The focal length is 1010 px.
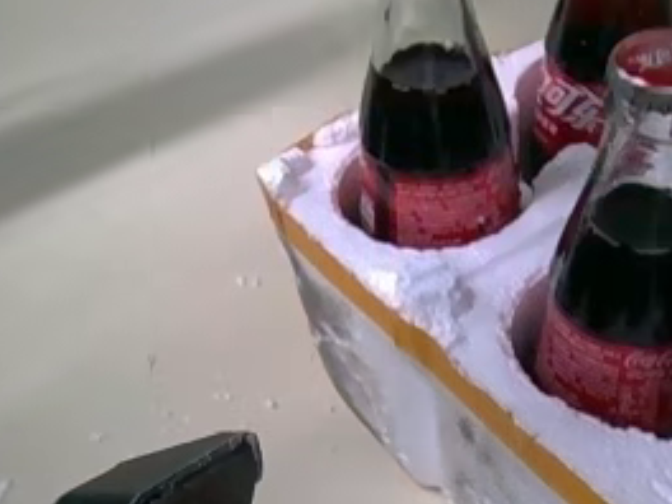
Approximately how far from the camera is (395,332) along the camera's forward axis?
292 mm

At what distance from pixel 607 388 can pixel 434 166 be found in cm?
8.7

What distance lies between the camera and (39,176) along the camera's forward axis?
0.52 meters

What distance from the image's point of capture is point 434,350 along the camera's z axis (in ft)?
0.91

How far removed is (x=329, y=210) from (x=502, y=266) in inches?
2.35

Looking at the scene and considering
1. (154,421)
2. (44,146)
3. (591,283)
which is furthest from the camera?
(44,146)

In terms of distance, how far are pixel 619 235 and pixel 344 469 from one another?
6.46 inches

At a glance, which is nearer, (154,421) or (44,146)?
(154,421)

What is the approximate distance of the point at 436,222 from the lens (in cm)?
30.7

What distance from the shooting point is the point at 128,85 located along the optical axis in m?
0.57

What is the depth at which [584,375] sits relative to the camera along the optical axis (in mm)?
255

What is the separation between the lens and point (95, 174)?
516 mm

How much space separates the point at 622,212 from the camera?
23.5 centimetres

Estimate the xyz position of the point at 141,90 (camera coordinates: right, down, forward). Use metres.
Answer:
(-0.101, -0.084, 0.567)

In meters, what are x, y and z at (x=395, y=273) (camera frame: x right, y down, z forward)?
(0.018, 0.007, 0.295)

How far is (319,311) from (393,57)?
9.1 centimetres

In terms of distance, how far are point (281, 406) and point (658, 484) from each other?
188 mm

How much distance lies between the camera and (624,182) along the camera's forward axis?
231 mm

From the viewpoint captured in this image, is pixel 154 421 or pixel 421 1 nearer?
pixel 421 1

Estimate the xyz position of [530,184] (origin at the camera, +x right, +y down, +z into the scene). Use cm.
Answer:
(6.7, -2.3, 34.2)

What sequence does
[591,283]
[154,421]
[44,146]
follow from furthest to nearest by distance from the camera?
[44,146] > [154,421] > [591,283]

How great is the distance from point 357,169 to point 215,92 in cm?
23.2
